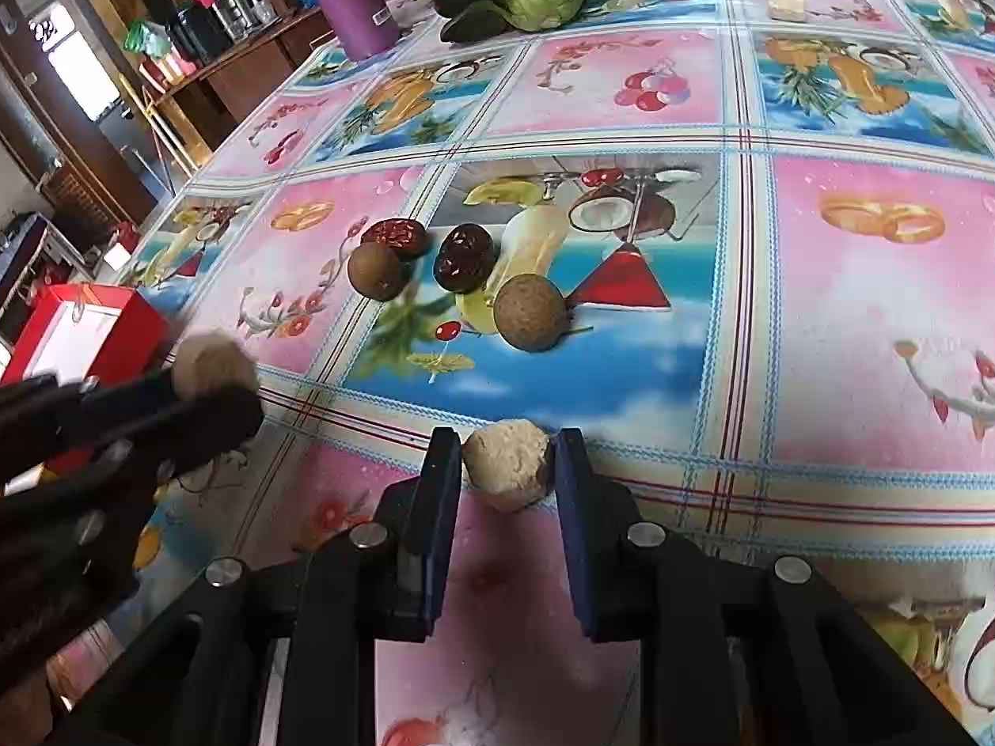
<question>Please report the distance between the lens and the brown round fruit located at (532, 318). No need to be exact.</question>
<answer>14 cm</answer>
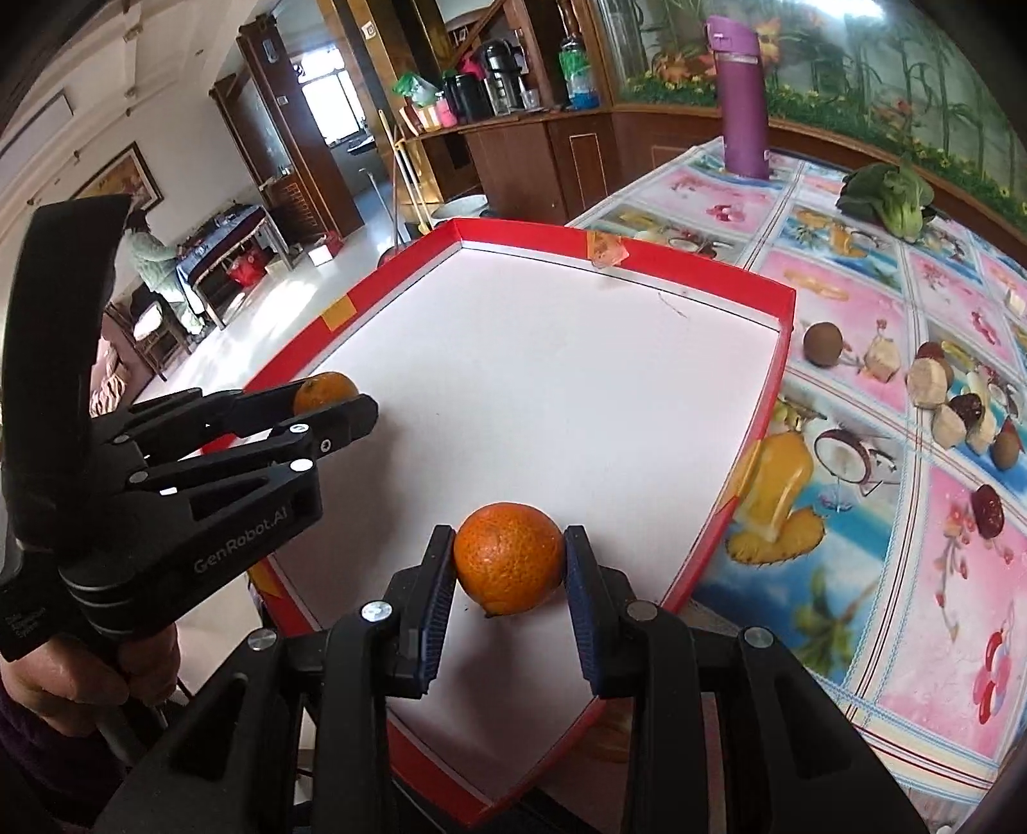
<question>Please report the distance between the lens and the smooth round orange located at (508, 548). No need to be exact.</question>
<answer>10 cm</answer>
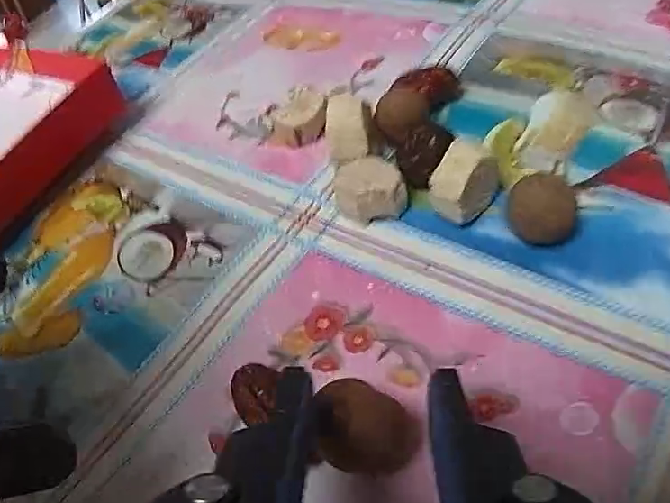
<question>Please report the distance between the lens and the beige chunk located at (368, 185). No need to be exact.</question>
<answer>18 cm</answer>
